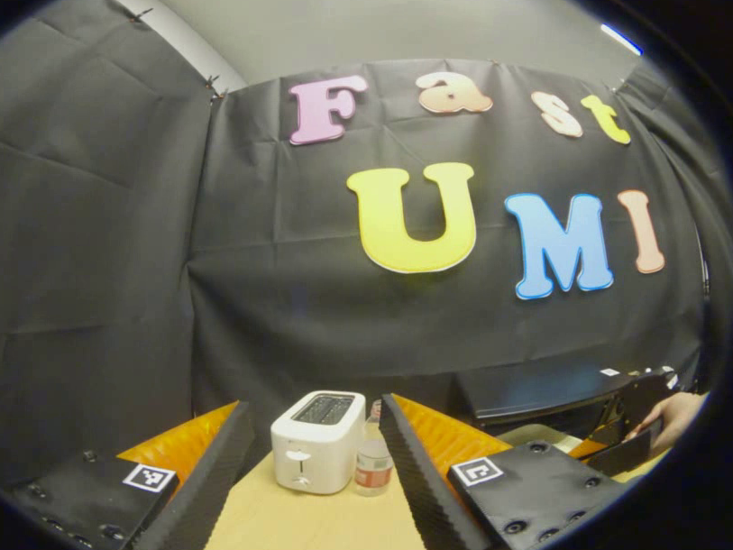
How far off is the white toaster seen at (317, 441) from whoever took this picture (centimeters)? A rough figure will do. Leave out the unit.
37
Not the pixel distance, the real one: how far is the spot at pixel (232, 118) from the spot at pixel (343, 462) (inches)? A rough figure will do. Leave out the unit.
52
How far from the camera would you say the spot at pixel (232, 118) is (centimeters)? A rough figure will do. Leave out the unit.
93
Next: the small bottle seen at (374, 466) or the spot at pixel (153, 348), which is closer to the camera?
small bottle seen at (374, 466)
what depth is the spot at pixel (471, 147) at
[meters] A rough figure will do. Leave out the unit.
0.78
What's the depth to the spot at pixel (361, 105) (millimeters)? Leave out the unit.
888
